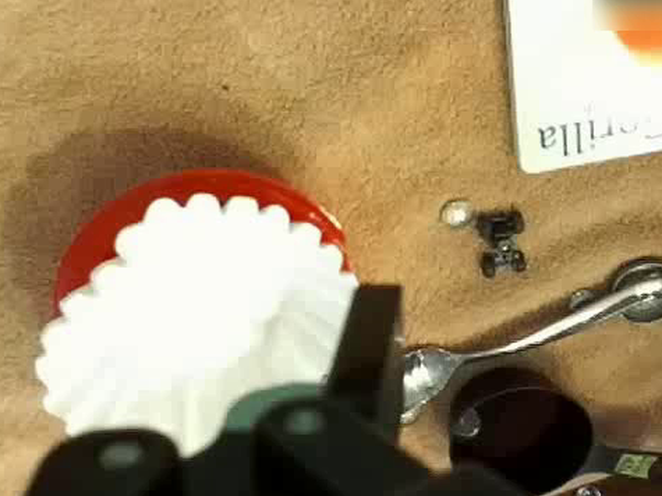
The surface at (x=452, y=202) lies at roughly 22.6 inches from the camera.
The dark small pan at (x=521, y=435) lies at roughly 25.5 inches from the camera.
The spoon at (x=558, y=323) lies at roughly 24.0 inches from the camera.
The surface at (x=641, y=84) lies at roughly 21.4 inches from the camera.
